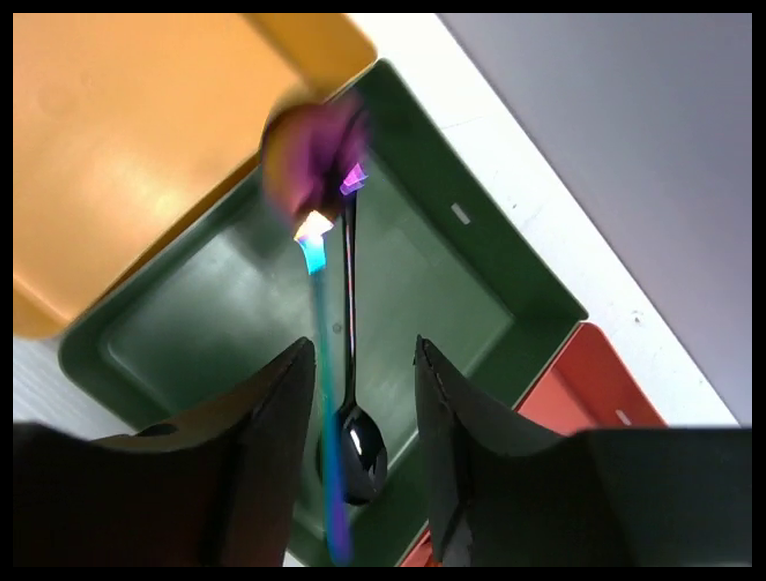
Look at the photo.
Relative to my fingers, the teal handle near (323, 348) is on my left.
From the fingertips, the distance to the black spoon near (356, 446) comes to 5 inches.
